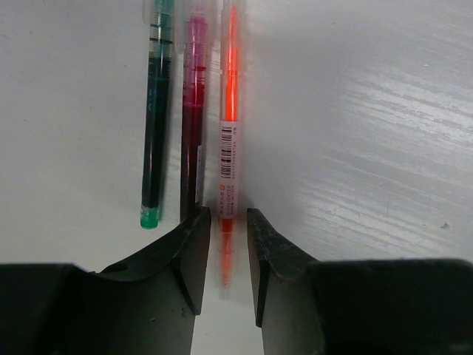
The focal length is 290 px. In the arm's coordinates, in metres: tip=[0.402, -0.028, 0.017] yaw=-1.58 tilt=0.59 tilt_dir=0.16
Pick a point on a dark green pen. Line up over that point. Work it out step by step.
Dark green pen: pixel (160, 11)
Where the gripper would land: (227, 213)
Offset right in the picture ≈ -0.026 m
Offset up in the picture ≈ 0.092 m
Picture right, in the arm's axes = (cos(yaw), sin(yaw)) = (cos(-1.58), sin(-1.58)) = (-0.009, -1.000)
Picture up, in the arm's axes = (-sin(yaw), cos(yaw)) = (1.000, -0.009)
Move = offset right * picture right + offset up * picture up = -0.026 * (-0.009, -1.000) + 0.092 * (1.000, -0.009) = (0.092, 0.025) m
Goal = tip + move = (0.402, -0.028) + (0.092, 0.025) = (0.494, -0.003) m
Length of the move = sqrt(0.092^2 + 0.025^2) = 0.095 m
Lined up to begin with (within 0.02 m)? 0.095 >= 0.02, so no
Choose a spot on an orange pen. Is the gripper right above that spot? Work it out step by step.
Orange pen: pixel (229, 162)
Where the gripper would land: (227, 213)
Offset right in the picture ≈ 0.002 m
Offset up in the picture ≈ 0.027 m
Picture right, in the arm's axes = (cos(yaw), sin(yaw)) = (cos(-1.58), sin(-1.58)) = (-0.009, -1.000)
Picture up, in the arm's axes = (-sin(yaw), cos(yaw)) = (1.000, -0.009)
Move = offset right * picture right + offset up * picture up = 0.002 * (-0.009, -1.000) + 0.027 * (1.000, -0.009) = (0.027, -0.002) m
Goal = tip + move = (0.402, -0.028) + (0.027, -0.002) = (0.429, -0.030) m
Length of the move = sqrt(0.027^2 + (-0.002)^2) = 0.027 m
Lined up (within 0.02 m)? 0.027 >= 0.02, so no
